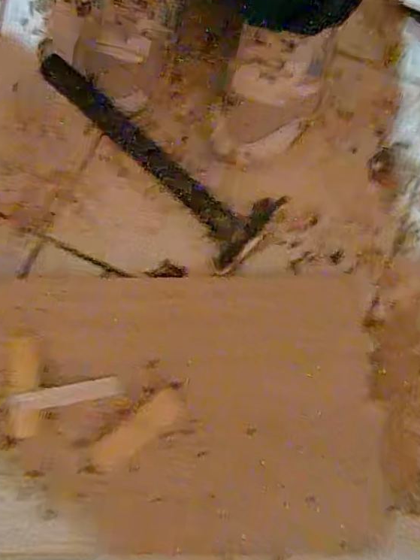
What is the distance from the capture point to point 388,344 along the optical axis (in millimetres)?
445

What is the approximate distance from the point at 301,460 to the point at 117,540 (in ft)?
0.52

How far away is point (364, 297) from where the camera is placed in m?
0.45

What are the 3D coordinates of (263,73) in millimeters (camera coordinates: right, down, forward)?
(47, -183, 405)

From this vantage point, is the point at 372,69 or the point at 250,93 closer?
the point at 250,93

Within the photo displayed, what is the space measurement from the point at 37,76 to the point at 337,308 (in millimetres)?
372

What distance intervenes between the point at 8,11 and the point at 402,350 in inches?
20.20

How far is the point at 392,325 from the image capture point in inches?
17.62

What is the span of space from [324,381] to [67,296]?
23.6 centimetres

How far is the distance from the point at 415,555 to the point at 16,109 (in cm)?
52.3

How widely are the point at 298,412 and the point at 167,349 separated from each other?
0.400 feet

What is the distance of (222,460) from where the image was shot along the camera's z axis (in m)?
0.43

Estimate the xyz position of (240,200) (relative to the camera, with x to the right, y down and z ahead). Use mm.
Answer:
(29, -77, 445)

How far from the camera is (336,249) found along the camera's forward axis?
0.45m

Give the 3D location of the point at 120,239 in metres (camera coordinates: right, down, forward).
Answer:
(-0.083, -0.041, 0.453)

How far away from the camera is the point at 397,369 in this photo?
442mm

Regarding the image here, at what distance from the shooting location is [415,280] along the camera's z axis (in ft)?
1.48

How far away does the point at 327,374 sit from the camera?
443 mm

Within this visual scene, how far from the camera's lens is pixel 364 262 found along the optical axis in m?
0.45
